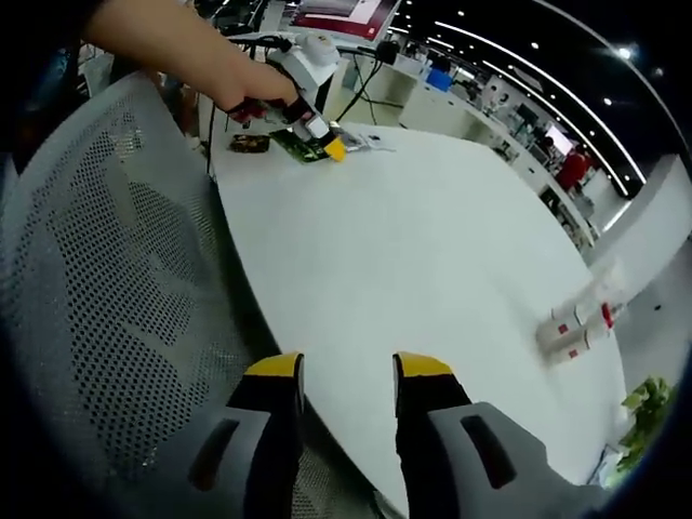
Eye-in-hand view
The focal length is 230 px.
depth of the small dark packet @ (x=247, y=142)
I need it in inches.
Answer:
12
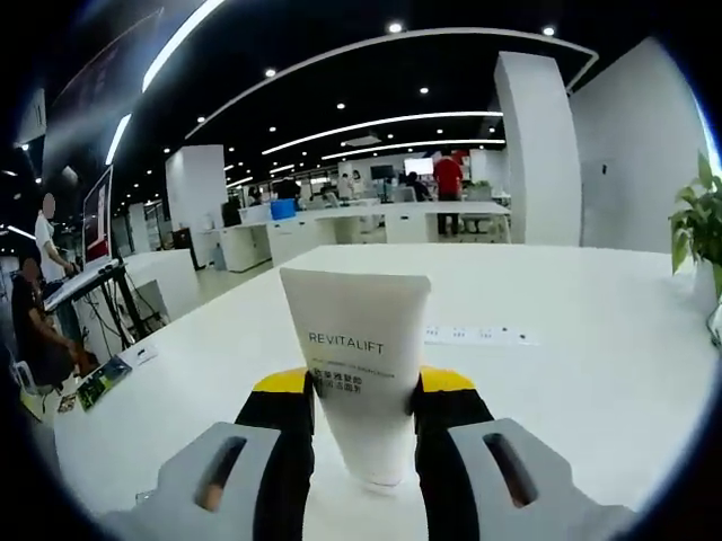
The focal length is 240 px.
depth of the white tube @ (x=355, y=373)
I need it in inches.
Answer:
3
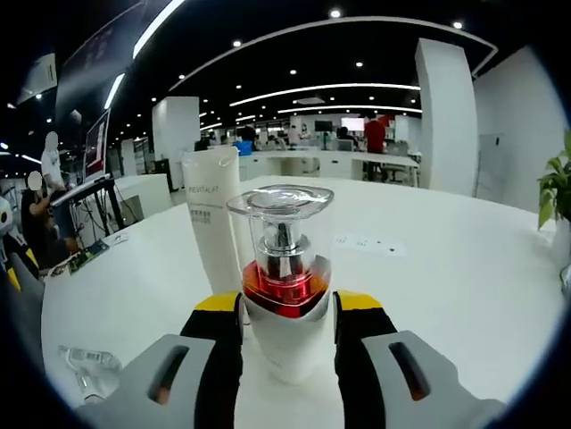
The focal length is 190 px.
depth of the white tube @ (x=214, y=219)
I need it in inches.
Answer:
5
